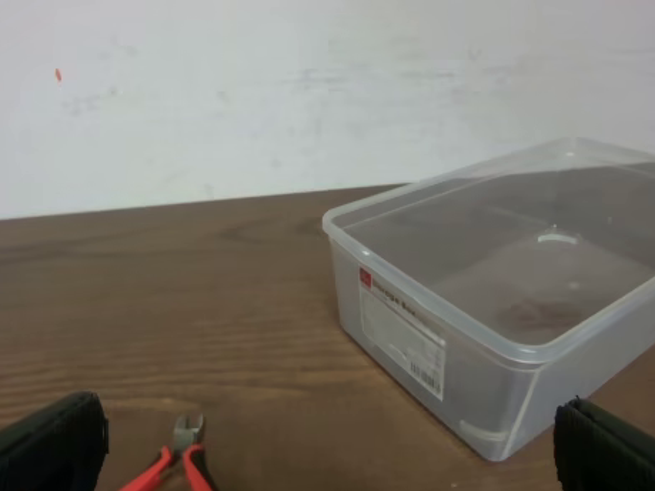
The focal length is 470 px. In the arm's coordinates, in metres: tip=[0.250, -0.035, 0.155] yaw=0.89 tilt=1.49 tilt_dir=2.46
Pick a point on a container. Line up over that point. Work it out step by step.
Container: at (525, 264)
Where the gripper would land: below the image
Offset right in the image ≈ 0.184 m
Offset up in the image ≈ 0.320 m
Image right, in the arm's axes = (cos(yaw), sin(yaw)) = (cos(0.89), sin(0.89)) = (0.629, 0.777)
Image up, in the arm's axes = (-sin(yaw), cos(yaw)) = (-0.777, 0.629)
Move = offset right * image right + offset up * image up = 0.184 * (0.629, 0.777) + 0.320 * (-0.777, 0.629) = (-0.133, 0.344) m
Goal = tip + move = (0.250, -0.035) + (-0.133, 0.344) = (0.117, 0.309) m
Length of the move = sqrt((-0.133)^2 + 0.344^2) = 0.369 m
Already lined up (within 0.02 m)? 0.369 >= 0.02, so no
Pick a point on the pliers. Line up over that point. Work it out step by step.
Pliers: at (187, 448)
Where the gripper would land: below the image
Offset right in the image ≈ -0.090 m
Offset up in the image ≈ 0.113 m
Image right, in the arm's axes = (cos(yaw), sin(yaw)) = (cos(0.89), sin(0.89)) = (0.629, 0.777)
Image up, in the arm's axes = (-sin(yaw), cos(yaw)) = (-0.777, 0.629)
Move = offset right * image right + offset up * image up = -0.090 * (0.629, 0.777) + 0.113 * (-0.777, 0.629) = (-0.144, 0.001) m
Goal = tip + move = (0.250, -0.035) + (-0.144, 0.001) = (0.106, -0.034) m
Length of the move = sqrt((-0.144)^2 + 0.001^2) = 0.144 m
Already lined up (within 0.02 m)? 0.144 >= 0.02, so no
